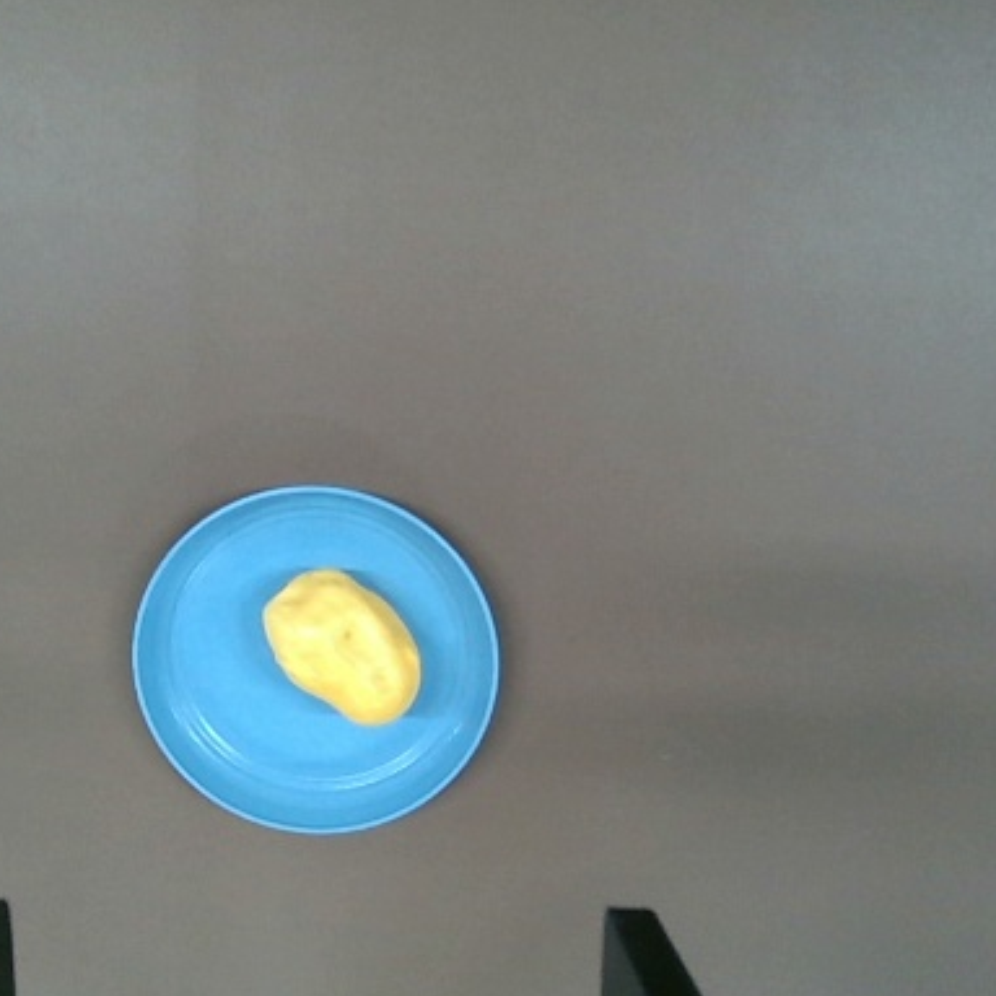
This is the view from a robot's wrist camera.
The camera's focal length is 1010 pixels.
Q1. Is the blue plate @ x=252, y=740 to the left of the robot's fingers?
(A) No
(B) Yes
A1. B

Q2. If the camera stays put, does the potato need to go right or left to end up horizontally centred?
(A) right
(B) left
A2. A

